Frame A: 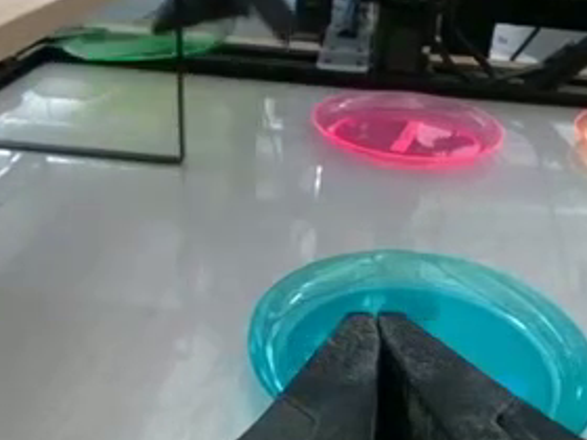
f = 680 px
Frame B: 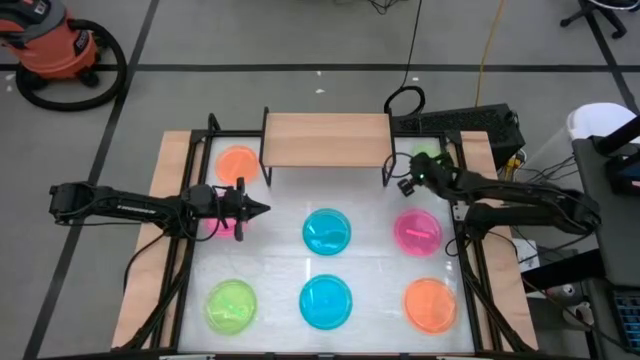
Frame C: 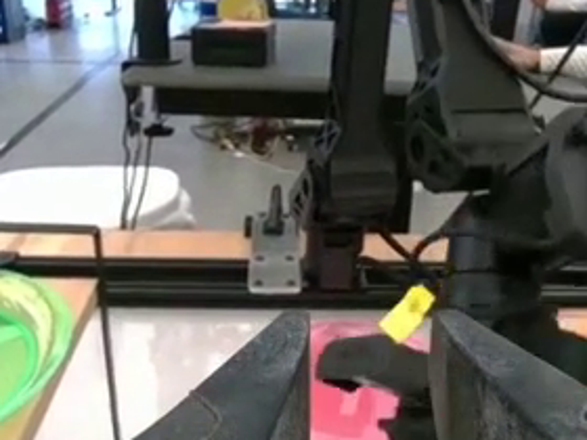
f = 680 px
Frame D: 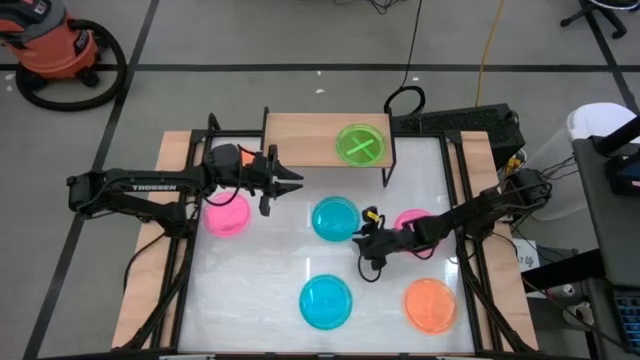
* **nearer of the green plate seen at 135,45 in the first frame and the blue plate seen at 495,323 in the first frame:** the blue plate
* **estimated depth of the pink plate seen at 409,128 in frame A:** 56.0 centimetres
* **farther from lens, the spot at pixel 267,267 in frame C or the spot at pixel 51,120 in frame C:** the spot at pixel 51,120 in frame C
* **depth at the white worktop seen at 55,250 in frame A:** 38.3 centimetres
